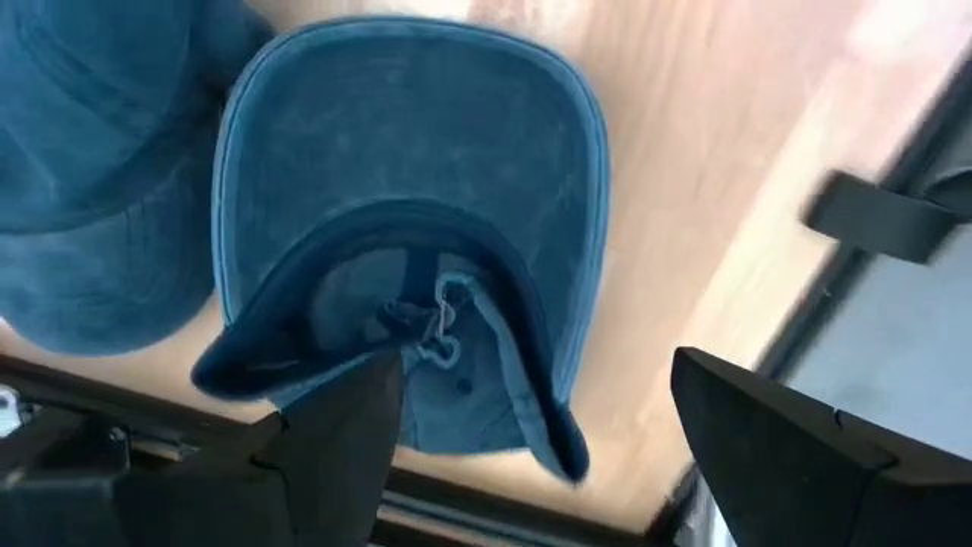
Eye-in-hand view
1. Need the left-right offset of the blue hat seen at [410, 198] wrt the fingertips.
44mm to the left
2. How far vertically does the blue hat seen at [410, 198] sit from the gripper's forward line, in the gripper's own frame?
16mm up
3. Along the gripper's pointing direction, how far is the fingertip plane from the blue hat seen at [410, 198]?
111mm
